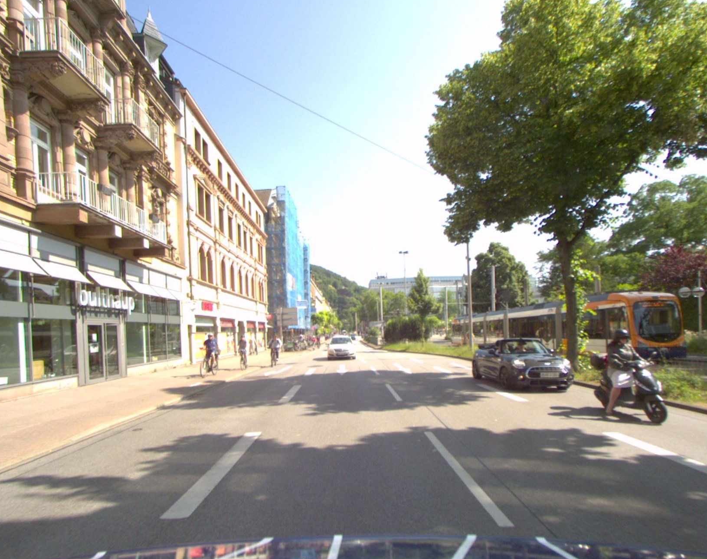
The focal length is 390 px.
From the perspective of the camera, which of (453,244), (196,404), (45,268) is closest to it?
(196,404)

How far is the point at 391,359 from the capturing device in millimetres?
23065

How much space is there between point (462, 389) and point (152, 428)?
26.6ft

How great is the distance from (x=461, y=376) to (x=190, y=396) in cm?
941

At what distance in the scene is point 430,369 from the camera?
1684 cm

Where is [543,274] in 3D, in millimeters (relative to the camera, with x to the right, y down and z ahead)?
(19894, -360, 42834)

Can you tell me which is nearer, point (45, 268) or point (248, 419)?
point (248, 419)

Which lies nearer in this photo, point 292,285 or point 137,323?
point 137,323

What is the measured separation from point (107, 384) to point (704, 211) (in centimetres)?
6055

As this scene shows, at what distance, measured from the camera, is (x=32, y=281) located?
35.2 ft

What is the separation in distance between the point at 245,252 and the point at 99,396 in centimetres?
2561

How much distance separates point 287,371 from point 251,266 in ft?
70.3

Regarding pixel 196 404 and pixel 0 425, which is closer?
pixel 0 425

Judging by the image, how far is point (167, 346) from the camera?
737 inches

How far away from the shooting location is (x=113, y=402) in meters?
10.0

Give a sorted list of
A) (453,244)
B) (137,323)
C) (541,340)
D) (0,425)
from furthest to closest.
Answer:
1. (541,340)
2. (137,323)
3. (453,244)
4. (0,425)

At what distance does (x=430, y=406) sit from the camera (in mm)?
8561

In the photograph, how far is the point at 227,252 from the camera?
30331 mm

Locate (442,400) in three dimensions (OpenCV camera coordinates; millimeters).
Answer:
(2149, 2953, 9391)

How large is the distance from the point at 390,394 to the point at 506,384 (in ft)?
10.3

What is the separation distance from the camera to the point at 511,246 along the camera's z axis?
6473cm

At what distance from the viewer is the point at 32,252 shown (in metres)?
11.0

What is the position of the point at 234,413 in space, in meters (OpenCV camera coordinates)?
(-2.69, 3.01, 8.47)
